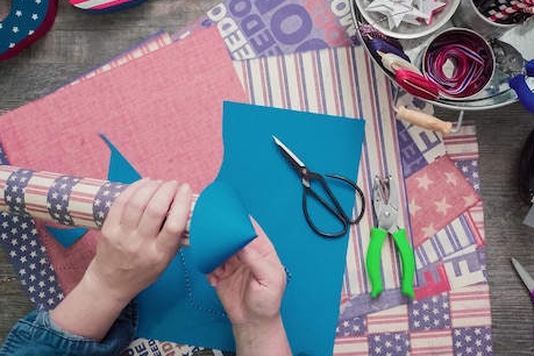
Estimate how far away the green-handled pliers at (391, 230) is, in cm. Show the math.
Edge pixels: (376, 176), (376, 297)
Actual size parallel to the image plane ≈ 15.6 cm
Size in the image = 297 - 176 = 121 px
Focal length ≈ 590 px
Depth = focal length × actual size / size in the image = 590 × 15.6 / 121 = 76.1 cm
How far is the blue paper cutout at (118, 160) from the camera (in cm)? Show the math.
Edge pixels: (99, 133), (138, 179)
Actual size parallel to the image plane ≈ 8.0 cm
Size in the image = √((138 - 99)² + (179 - 133)²) = 60 px
Depth = focal length × actual size / size in the image = 590 × 8.0 / 60 = 78.7 cm
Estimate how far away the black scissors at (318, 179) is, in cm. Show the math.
Edge pixels: (276, 136), (317, 234)
Actual size parallel to the image plane ≈ 13.8 cm
Size in the image = √((317 - 276)² + (234 - 136)²) = 106 px
Depth = focal length × actual size / size in the image = 590 × 13.8 / 106 = 76.8 cm
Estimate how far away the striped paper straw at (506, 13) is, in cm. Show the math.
Edge pixels: (488, 12), (523, 12)
Actual size parallel to the image plane ≈ 3.9 cm
Size in the image = 523 - 488 = 35 px
Depth = focal length × actual size / size in the image = 590 × 3.9 / 35 = 65.7 cm
